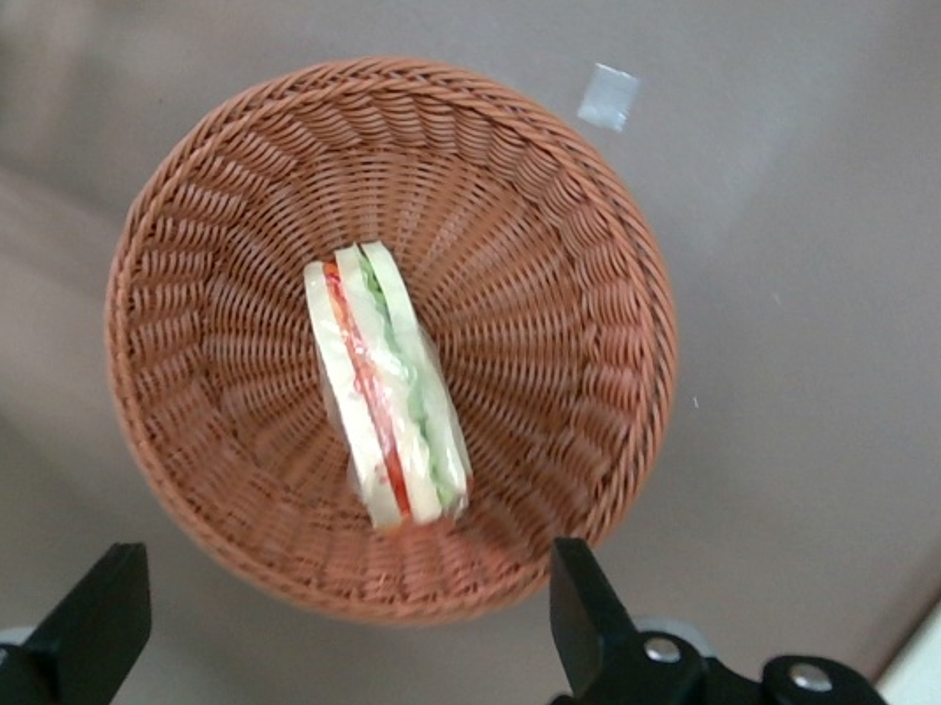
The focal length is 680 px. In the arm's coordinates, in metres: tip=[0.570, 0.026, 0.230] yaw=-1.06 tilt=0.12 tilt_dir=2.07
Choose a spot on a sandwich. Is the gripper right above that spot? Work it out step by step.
Sandwich: pixel (386, 389)
Going straight down, the gripper lands at: (410, 356)
Error right in the picture ≈ -0.009 m
Error up in the picture ≈ -0.012 m
Picture right, in the arm's axes = (cos(yaw), sin(yaw)) = (cos(-1.06), sin(-1.06)) = (0.489, -0.872)
Picture up, in the arm's axes = (-sin(yaw), cos(yaw)) = (0.872, 0.489)
Move = error right · picture right + error up · picture up = -0.009 · (0.489, -0.872) + (-0.012) · (0.872, 0.489) = (-0.015, 0.002) m
Goal = tip + move = (0.570, 0.026) + (-0.015, 0.002) = (0.555, 0.028) m
Length of the move = √((-0.015)² + 0.002²) = 0.015 m
Lined up (within 0.02 m)? 0.015 < 0.02, so yes
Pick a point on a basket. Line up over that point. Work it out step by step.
Basket: pixel (224, 271)
Going straight down, the gripper lands at: (410, 356)
Error right in the picture ≈ -0.114 m
Error up in the picture ≈ 0.031 m
Picture right, in the arm's axes = (cos(yaw), sin(yaw)) = (cos(-1.06), sin(-1.06)) = (0.489, -0.872)
Picture up, in the arm's axes = (-sin(yaw), cos(yaw)) = (0.872, 0.489)
Move = error right · picture right + error up · picture up = -0.114 · (0.489, -0.872) + 0.031 · (0.872, 0.489) = (-0.029, 0.115) m
Goal = tip + move = (0.570, 0.026) + (-0.029, 0.115) = (0.541, 0.141) m
Length of the move = √((-0.029)² + 0.115²) = 0.119 m
Lined up to begin with (within 0.02 m)? 0.119 ≥ 0.02, so no
